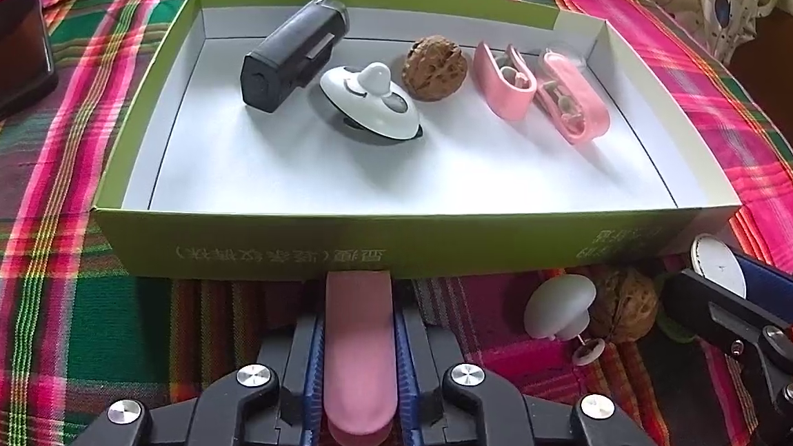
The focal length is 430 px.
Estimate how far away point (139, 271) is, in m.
0.120
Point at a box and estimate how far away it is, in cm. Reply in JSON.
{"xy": [217, 187], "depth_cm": 15.0}
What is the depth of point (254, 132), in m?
0.170
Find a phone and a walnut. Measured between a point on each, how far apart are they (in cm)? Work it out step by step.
Phone: pixel (3, 69), depth ≈ 17.6 cm
Walnut: pixel (435, 66), depth ≈ 17.7 cm
Difference in the image plane ≈ 23.9 cm
Depth difference = 17.7 − 17.6 = 0.1 cm
Straight-line distance = √(difference in the image plane² + depth difference²) = √(23.9² + 0.1²) = 23.9 cm
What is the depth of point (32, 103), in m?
0.175
